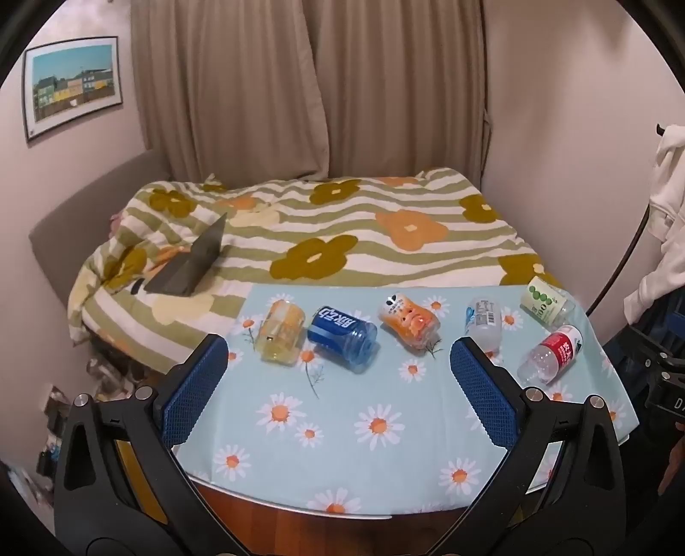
In this image, the depth of the blue cup located at 343,338 is roughly 34.8 centimetres.
How much farther the spot at pixel 157,70 is than the red-label cup located at 552,353 from the camera: 74.0 centimetres.
Of the green-dot cup located at 548,302 and the flowered striped duvet located at 343,231, nearest the camera position is the green-dot cup.
